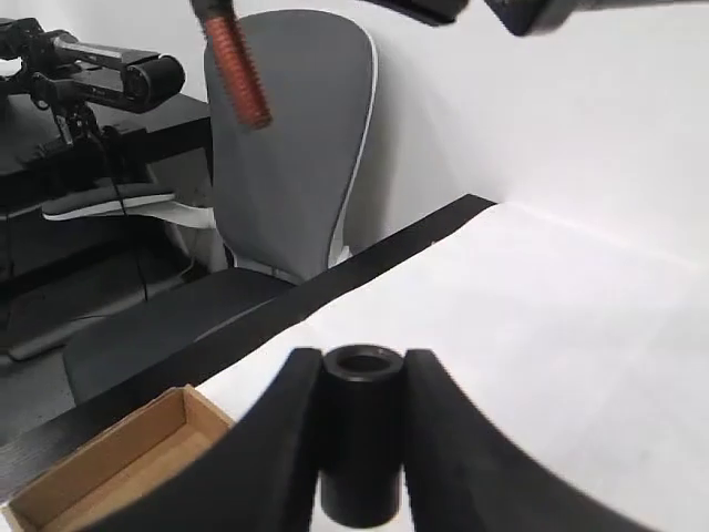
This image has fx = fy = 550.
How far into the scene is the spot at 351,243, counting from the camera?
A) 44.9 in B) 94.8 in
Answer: A
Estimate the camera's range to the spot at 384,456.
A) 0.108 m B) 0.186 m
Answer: A
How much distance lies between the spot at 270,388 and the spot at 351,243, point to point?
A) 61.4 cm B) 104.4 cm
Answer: B
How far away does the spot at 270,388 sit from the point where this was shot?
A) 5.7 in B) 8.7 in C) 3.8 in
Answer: C
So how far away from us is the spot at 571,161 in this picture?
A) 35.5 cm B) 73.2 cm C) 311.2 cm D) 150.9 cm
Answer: B
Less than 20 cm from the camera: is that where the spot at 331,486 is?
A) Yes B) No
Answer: A
